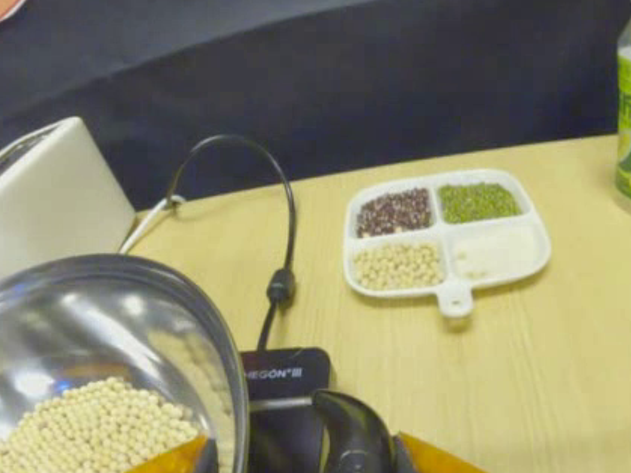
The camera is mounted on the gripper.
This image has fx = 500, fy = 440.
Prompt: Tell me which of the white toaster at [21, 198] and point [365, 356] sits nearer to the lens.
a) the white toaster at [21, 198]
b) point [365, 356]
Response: b

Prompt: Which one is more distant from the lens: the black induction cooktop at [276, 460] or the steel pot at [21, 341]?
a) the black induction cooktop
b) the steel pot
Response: b

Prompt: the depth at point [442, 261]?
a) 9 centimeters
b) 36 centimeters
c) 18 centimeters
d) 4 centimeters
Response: b

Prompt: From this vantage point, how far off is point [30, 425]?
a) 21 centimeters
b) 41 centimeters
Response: a

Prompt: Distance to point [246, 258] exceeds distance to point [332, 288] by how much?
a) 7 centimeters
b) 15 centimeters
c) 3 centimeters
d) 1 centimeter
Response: a

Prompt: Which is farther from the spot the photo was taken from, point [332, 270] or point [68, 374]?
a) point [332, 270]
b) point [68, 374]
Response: a

